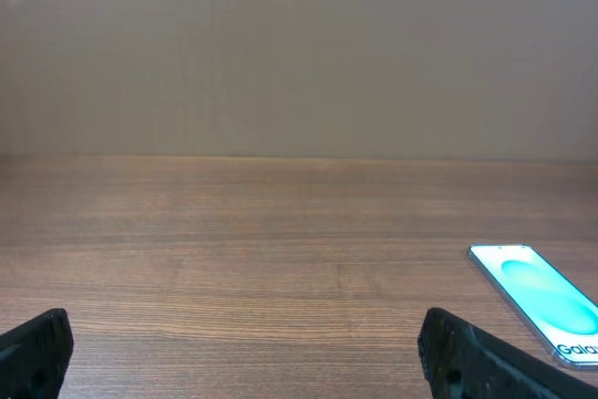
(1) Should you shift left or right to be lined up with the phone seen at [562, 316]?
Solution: To grasp the phone seen at [562, 316], the jaws have to slide right.
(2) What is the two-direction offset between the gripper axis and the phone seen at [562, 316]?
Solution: Aligning the claw with the phone seen at [562, 316] in gripper coordinates takes 10.8 in to the right and 6.1 in down.
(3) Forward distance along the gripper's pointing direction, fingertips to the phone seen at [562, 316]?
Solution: The forward distance from the fingertips along the tool axis to the phone seen at [562, 316] is 6.5 in.
